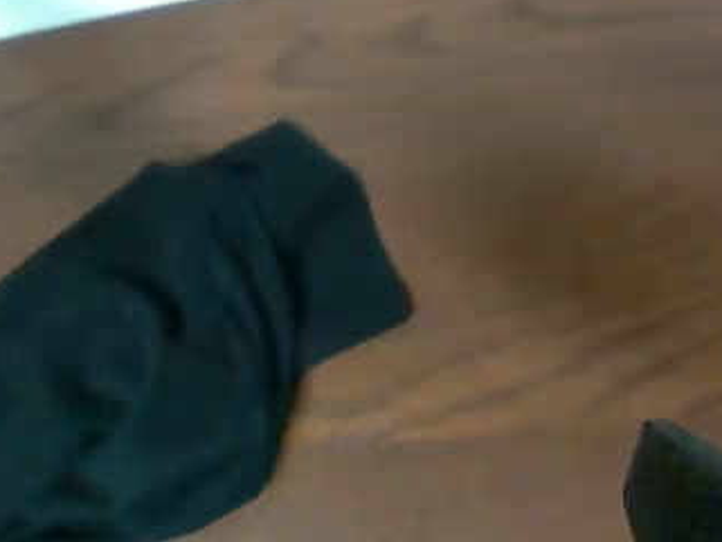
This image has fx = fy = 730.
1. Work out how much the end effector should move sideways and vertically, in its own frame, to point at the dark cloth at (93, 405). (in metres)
left 0.095m, then down 0.184m
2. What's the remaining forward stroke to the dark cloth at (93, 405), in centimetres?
23.5cm
